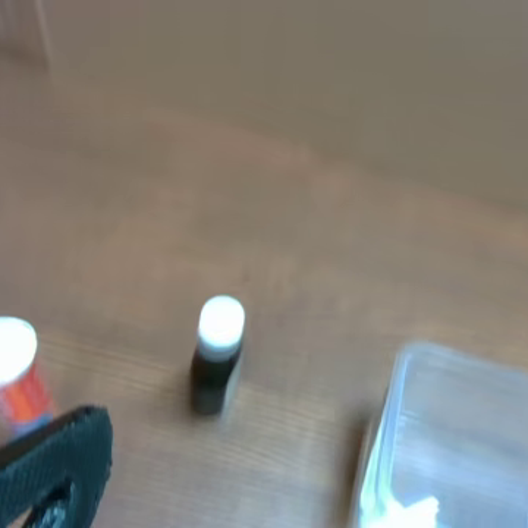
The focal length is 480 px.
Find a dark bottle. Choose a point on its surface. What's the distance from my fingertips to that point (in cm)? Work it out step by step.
Where the fingertips would meet: at (331, 434), depth ≈ 9.5 cm
Dark bottle: at (214, 364), depth ≈ 33.2 cm
Ahead = object depth - fingertip depth = 33.2 - 9.5 = 23.7 cm
Right of the fingertips ≈ -8.4 cm
Down from the fingertips ≈ 3.5 cm
Straight-line distance = sqrt(ahead^2 + right^2 + down^2) = sqrt(23.7^2 + (-8.4)^2 + 3.5^2) = 25.4 cm
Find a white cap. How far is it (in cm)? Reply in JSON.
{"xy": [0, 343], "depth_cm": 24.6}
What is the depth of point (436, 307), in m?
0.525
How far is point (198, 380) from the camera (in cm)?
34.7
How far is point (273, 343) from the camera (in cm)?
44.5
